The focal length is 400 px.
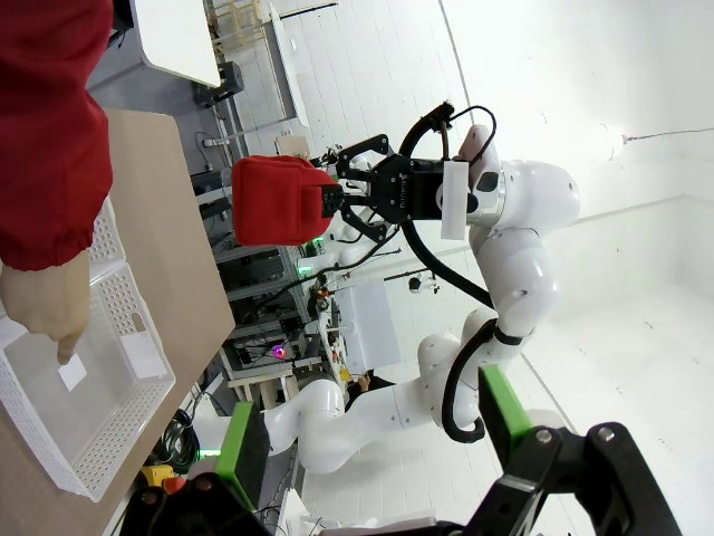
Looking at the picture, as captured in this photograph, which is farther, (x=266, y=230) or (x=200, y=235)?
(x=200, y=235)

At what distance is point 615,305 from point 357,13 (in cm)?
495.1

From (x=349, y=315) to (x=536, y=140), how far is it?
3.14m

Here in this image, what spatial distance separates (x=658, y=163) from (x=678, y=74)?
4.153ft

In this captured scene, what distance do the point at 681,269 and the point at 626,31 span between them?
3.44 meters

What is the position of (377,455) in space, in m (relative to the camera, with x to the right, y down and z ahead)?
(0.181, 1.693, 3.567)

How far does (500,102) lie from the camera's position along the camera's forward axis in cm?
405.8

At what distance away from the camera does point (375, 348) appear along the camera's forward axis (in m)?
2.76

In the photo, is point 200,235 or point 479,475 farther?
point 479,475

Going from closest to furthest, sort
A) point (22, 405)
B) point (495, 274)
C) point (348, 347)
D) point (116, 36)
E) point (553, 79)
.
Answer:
point (22, 405) < point (495, 274) < point (116, 36) < point (348, 347) < point (553, 79)

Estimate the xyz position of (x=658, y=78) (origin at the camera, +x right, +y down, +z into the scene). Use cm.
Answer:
(384.0, -250.7, 371.4)

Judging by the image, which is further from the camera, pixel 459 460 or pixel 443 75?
pixel 443 75

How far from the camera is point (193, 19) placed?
1.14 m

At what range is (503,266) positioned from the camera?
1.643ft

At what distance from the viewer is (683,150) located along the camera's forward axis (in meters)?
3.93

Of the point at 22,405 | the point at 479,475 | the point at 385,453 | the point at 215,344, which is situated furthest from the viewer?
the point at 385,453

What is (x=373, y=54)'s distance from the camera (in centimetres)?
388.7

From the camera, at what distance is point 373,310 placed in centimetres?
276.5

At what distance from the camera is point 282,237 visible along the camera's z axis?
34.8cm

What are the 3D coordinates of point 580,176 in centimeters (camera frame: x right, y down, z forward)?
(269.2, -118.6, 431.5)

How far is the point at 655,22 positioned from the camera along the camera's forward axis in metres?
3.41

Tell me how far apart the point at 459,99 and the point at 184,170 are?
3.84 m

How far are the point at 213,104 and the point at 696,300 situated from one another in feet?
20.92
